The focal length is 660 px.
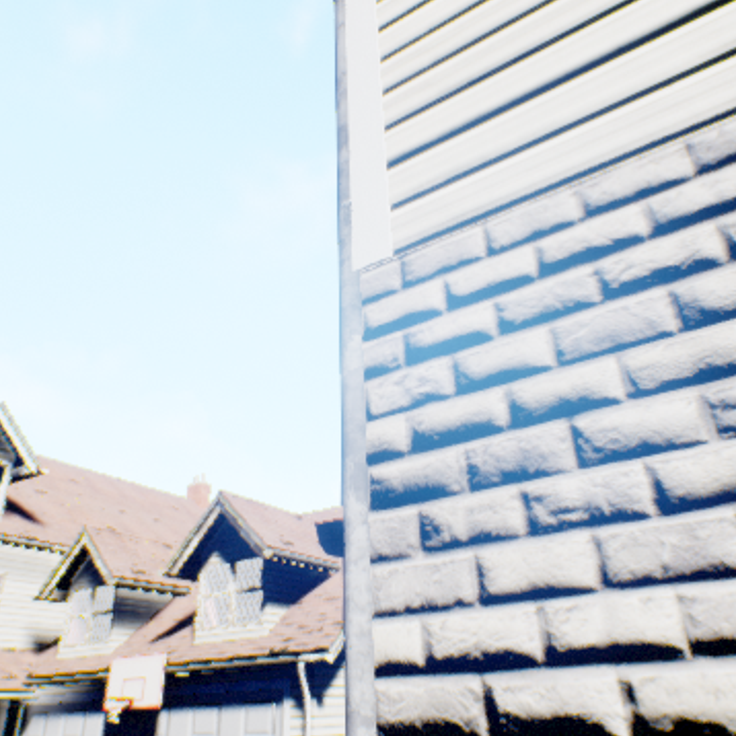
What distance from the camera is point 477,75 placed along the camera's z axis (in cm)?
195

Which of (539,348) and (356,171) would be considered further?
(356,171)

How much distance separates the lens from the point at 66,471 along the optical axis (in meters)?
25.7

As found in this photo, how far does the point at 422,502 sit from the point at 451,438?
16 cm

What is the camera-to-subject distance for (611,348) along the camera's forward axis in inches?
55.5

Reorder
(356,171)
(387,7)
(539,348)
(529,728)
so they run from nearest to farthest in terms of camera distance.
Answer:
1. (529,728)
2. (539,348)
3. (356,171)
4. (387,7)

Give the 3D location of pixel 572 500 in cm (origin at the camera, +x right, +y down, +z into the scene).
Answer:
(41, 26, 134)

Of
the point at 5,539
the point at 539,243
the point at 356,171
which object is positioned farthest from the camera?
the point at 5,539

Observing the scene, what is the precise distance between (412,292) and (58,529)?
71.2 ft

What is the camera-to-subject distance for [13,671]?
17257 millimetres

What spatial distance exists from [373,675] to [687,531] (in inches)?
29.6

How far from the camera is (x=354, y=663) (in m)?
1.53

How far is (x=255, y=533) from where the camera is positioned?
574 inches

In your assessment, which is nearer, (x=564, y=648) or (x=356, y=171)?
(x=564, y=648)

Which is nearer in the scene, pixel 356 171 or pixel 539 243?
pixel 539 243

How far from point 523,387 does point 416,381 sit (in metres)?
0.29

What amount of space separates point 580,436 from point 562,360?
180 mm

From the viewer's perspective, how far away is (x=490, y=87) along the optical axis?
1896 mm

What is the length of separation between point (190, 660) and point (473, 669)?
48.8ft

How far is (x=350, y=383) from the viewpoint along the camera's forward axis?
184cm

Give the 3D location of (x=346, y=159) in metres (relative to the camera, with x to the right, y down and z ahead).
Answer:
(-0.07, -0.72, 2.22)

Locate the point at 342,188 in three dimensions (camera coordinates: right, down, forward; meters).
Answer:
(-0.09, -0.61, 2.18)

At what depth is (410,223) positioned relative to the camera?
1.88 metres
